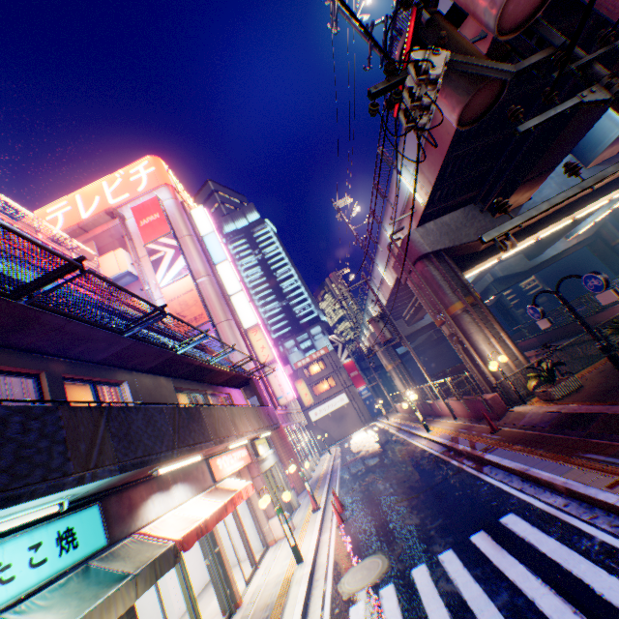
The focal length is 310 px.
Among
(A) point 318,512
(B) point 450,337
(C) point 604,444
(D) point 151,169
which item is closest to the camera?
(C) point 604,444

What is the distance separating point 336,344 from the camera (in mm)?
49750

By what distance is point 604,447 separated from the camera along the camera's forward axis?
22.6 ft

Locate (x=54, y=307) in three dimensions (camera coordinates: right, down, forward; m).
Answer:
(-4.82, -0.05, 5.86)

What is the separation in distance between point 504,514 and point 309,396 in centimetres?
3090

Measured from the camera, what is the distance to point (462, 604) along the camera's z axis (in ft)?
16.8

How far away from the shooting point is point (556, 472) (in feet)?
22.7

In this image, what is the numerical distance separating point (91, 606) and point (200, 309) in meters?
21.3

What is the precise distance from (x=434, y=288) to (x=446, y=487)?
9013 mm

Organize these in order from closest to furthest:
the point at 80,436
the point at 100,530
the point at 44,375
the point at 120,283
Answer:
1. the point at 80,436
2. the point at 100,530
3. the point at 44,375
4. the point at 120,283

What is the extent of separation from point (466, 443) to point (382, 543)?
222 inches

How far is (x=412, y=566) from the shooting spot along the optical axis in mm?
6820

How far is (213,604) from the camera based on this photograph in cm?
1006

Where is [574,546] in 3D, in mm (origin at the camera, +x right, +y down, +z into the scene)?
(4307, 3866, 5039)

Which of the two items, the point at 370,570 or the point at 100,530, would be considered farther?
the point at 370,570

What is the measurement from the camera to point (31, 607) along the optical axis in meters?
3.97

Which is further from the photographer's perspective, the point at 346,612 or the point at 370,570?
the point at 370,570

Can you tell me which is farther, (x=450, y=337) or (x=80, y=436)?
(x=450, y=337)

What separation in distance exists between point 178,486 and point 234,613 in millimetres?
4007

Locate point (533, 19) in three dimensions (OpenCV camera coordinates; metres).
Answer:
(2.60, -3.36, 3.59)

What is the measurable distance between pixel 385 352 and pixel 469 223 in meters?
22.7

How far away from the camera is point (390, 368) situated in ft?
117

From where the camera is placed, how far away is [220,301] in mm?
25516
